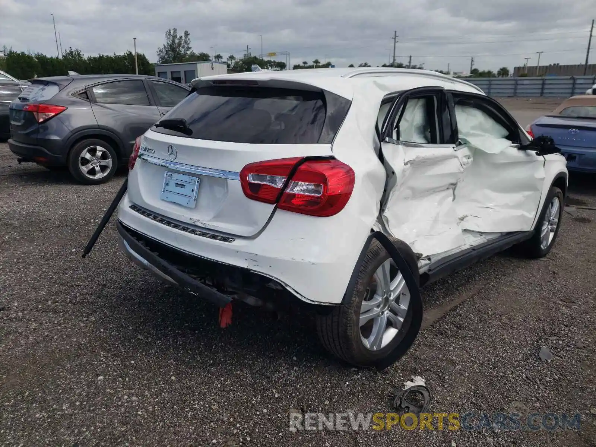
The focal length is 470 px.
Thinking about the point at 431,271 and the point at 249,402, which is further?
the point at 431,271

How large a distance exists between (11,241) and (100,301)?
1917 millimetres

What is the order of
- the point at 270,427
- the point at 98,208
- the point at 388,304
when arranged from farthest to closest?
the point at 98,208 → the point at 388,304 → the point at 270,427

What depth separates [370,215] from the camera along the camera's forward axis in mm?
2490

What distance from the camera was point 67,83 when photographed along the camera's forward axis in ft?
23.2

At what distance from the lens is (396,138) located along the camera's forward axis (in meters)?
2.92

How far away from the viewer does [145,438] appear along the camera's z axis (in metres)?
2.20

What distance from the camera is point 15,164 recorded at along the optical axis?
8.77 metres

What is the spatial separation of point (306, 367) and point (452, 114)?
81.9 inches

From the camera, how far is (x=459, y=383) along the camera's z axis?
2.70 metres

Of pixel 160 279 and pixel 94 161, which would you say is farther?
pixel 94 161

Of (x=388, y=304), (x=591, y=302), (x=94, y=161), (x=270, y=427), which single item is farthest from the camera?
(x=94, y=161)

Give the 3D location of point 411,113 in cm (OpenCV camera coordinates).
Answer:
(76, -74, 315)

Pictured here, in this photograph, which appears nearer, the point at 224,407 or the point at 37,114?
the point at 224,407

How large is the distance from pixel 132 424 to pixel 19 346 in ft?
3.64

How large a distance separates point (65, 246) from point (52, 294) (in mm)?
1145

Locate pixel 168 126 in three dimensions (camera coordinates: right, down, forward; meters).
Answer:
(-0.80, -0.61, 2.92)

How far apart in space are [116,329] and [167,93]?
5.84 meters

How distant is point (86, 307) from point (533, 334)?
3.17 m

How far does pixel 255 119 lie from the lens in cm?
256

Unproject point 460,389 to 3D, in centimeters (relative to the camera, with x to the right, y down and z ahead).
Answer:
(92, 93, 264)

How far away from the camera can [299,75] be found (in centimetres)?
285

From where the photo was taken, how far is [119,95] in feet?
24.6
